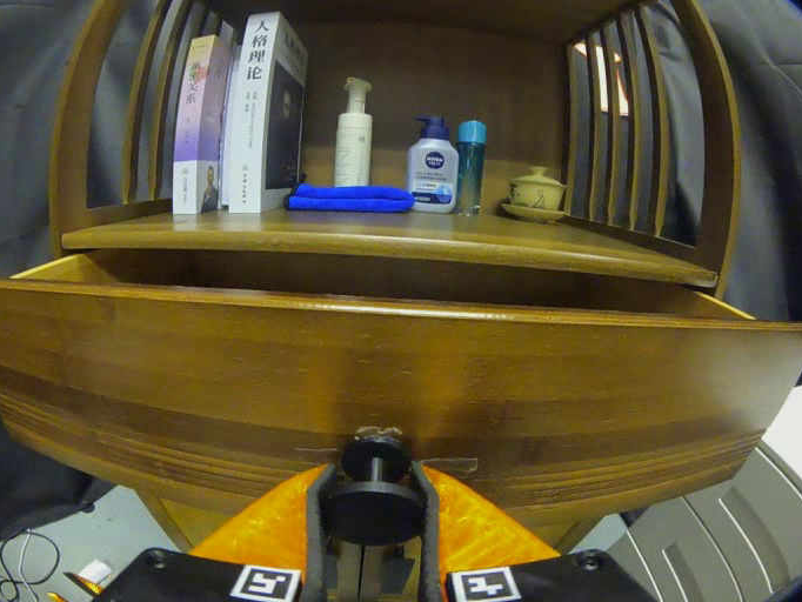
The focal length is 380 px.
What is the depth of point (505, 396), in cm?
13.7
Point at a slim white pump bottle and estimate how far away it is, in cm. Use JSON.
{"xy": [353, 134], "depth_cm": 42.2}
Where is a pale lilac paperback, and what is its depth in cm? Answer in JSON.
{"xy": [201, 125], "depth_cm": 32.4}
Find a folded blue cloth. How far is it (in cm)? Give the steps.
Position in the image: (351, 198)
Opposite edges: (288, 197), (415, 200)
Apparent size = √((415 − 288)² + (200 − 197)²) = 127 px
Real size ≈ 13.9 cm
Distance = focal length × real size ÷ apparent size = 380 × 13.9 ÷ 127 = 41.6 cm
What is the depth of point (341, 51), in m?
0.472
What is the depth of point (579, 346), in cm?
12.9
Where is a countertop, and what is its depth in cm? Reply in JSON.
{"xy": [374, 236], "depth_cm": 22.8}
